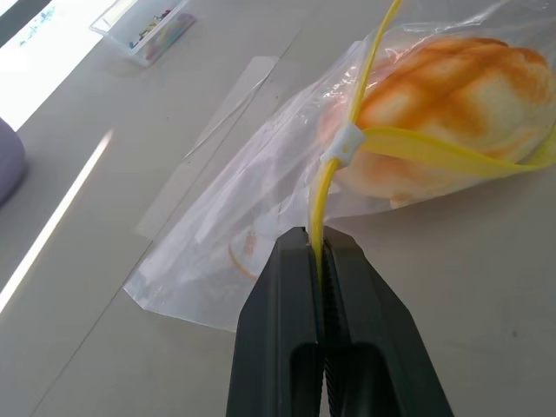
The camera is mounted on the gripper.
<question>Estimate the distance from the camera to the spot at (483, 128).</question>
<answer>12.0 centimeters</answer>
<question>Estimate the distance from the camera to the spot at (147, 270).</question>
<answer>21.8 centimeters</answer>
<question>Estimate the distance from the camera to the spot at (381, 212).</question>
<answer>15.8 centimeters</answer>
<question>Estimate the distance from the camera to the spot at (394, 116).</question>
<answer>12.4 centimeters</answer>
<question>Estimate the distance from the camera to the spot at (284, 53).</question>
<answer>27.9 centimeters</answer>
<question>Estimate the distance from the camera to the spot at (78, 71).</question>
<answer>50.3 centimeters</answer>
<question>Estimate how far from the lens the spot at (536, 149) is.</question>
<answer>14.1 centimeters</answer>
